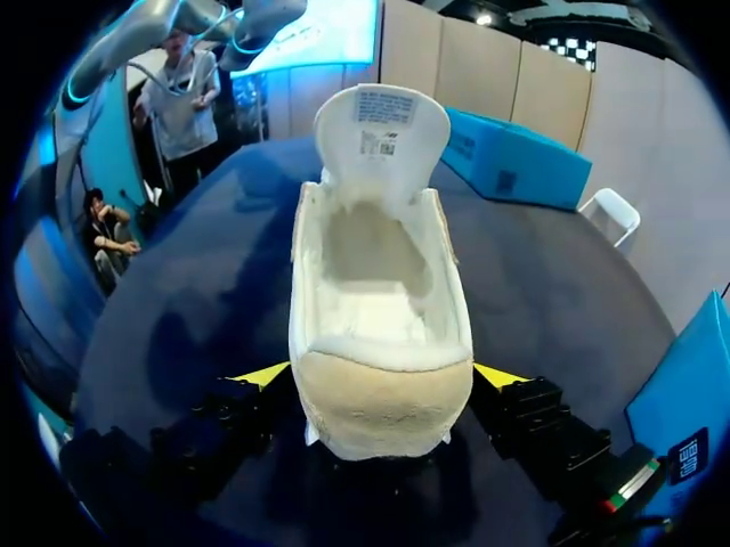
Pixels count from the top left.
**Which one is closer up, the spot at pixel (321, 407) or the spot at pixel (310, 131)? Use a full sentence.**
Between the spot at pixel (321, 407) and the spot at pixel (310, 131), the one more in the foreground is the spot at pixel (321, 407).

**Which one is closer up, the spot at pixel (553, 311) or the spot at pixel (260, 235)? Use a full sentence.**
Between the spot at pixel (553, 311) and the spot at pixel (260, 235), the one more in the foreground is the spot at pixel (553, 311).

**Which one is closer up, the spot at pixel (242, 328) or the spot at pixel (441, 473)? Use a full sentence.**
Between the spot at pixel (242, 328) and the spot at pixel (441, 473), the one more in the foreground is the spot at pixel (441, 473).

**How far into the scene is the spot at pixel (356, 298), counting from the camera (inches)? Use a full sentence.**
The camera sees the spot at pixel (356, 298) at a depth of 7.4 in.

